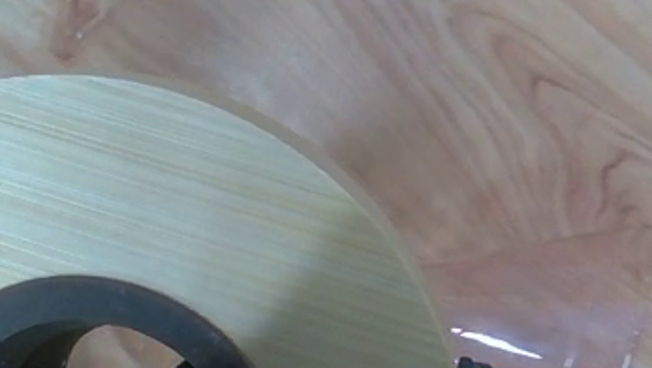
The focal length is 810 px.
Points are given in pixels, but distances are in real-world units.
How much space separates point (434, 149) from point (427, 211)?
0.023 metres

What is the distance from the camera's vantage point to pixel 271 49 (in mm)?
304

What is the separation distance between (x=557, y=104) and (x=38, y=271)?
21.5 cm

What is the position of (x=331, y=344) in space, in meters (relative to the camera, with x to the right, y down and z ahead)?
(0.001, 0.025, 0.121)

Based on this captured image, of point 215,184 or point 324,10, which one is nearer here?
point 215,184

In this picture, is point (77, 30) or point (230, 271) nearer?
point (230, 271)

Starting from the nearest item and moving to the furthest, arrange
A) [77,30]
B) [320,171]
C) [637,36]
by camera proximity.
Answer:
[320,171] → [637,36] → [77,30]

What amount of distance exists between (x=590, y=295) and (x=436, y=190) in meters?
0.069

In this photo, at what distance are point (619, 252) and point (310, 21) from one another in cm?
14.0

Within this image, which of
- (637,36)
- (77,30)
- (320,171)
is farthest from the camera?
(77,30)

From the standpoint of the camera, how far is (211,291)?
0.121m

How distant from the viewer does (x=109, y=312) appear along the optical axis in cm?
12.3

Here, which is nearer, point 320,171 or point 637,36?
point 320,171

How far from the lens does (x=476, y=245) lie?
298 mm

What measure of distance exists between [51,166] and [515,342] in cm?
21.9

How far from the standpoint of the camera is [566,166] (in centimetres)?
29.2

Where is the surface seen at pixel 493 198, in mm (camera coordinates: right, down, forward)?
(61, 6, 296)

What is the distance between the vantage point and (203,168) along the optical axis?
0.388ft

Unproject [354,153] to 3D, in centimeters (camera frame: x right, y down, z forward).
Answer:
(1.0, -1.1, 30.2)

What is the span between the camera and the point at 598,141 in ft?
0.953

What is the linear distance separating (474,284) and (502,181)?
0.129ft

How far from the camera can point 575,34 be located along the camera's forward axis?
0.290 metres

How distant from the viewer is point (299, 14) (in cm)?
30.2
